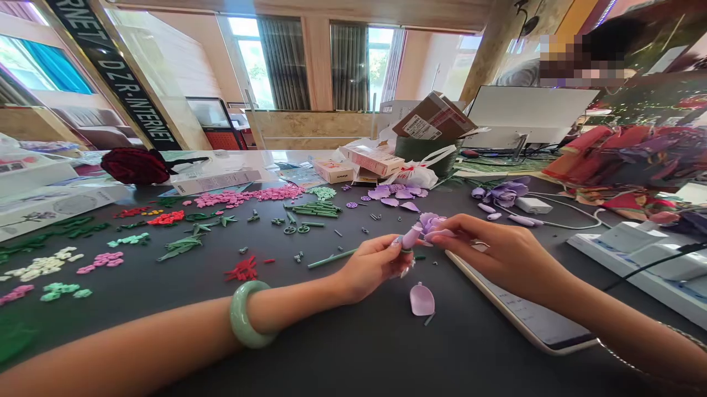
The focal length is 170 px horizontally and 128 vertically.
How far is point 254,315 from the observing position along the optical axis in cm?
16.2

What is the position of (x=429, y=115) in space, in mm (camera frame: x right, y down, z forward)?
(256, -375, 580)

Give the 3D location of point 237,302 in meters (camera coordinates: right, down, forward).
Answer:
(-0.107, 0.127, 0.161)

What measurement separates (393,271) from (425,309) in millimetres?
62

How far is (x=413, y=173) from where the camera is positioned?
0.567 m

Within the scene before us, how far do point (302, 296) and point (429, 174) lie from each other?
0.544 m

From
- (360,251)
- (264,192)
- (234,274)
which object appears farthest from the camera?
(264,192)

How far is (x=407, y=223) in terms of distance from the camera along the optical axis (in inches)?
14.92

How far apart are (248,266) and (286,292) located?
5.08 inches

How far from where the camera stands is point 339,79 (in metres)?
2.126

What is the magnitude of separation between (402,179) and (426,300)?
440mm

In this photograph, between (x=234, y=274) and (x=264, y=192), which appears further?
(x=264, y=192)

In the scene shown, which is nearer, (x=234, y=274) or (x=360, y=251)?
(x=360, y=251)

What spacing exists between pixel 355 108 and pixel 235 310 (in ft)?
9.239

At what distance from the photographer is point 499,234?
0.153 metres

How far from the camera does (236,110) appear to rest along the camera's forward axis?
3.821 m

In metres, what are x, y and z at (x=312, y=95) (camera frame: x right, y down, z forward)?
(-0.485, -1.693, 2.134)

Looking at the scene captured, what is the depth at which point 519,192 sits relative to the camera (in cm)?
46.3

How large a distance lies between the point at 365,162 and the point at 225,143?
403.4cm

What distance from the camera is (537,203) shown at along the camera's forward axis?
0.436 meters

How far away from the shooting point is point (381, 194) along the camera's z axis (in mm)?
497

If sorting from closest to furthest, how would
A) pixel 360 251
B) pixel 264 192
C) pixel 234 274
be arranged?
pixel 360 251 < pixel 234 274 < pixel 264 192
